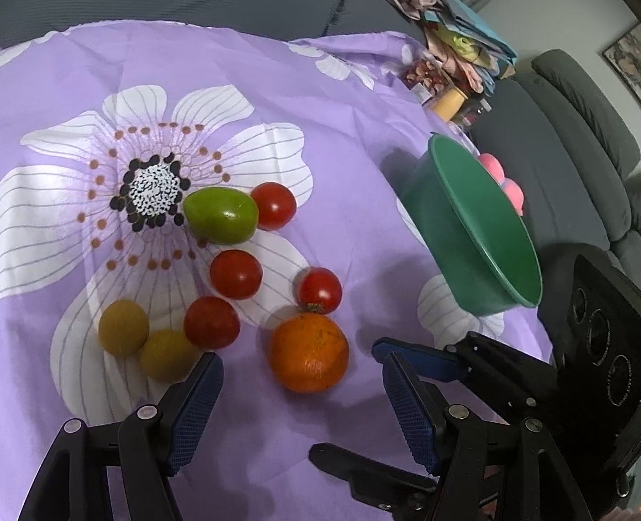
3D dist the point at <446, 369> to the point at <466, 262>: 9 centimeters.
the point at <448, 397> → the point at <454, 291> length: 9 centimeters.
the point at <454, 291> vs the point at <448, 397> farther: The point at <454, 291>.
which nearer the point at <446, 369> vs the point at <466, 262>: The point at <446, 369>.
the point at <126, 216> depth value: 13 centimeters.
